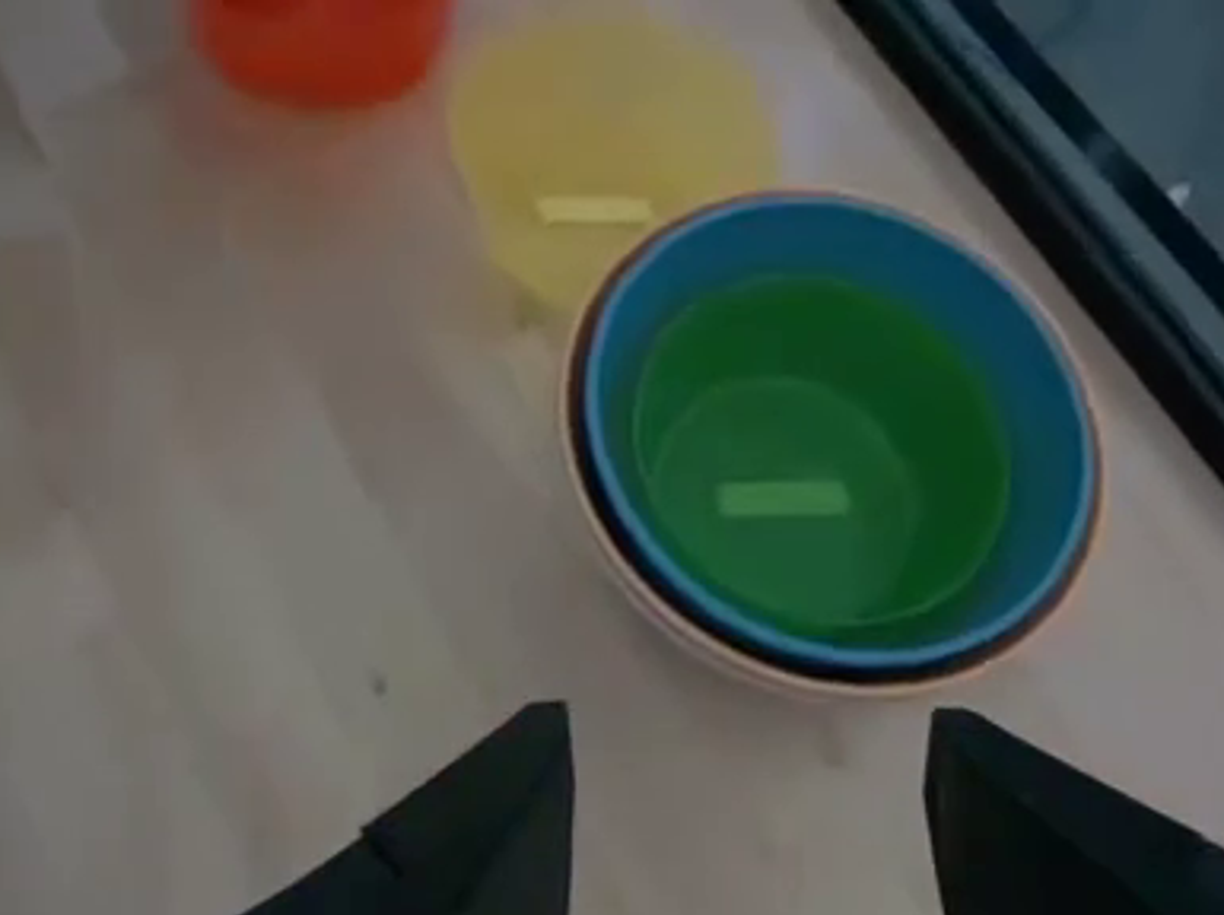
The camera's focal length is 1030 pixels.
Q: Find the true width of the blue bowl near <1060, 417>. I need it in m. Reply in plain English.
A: For the blue bowl near <1060, 417>, the width is 0.15 metres.
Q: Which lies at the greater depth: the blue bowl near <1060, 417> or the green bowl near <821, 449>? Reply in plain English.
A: Between the blue bowl near <1060, 417> and the green bowl near <821, 449>, the greater distance from the camera belongs to the green bowl.
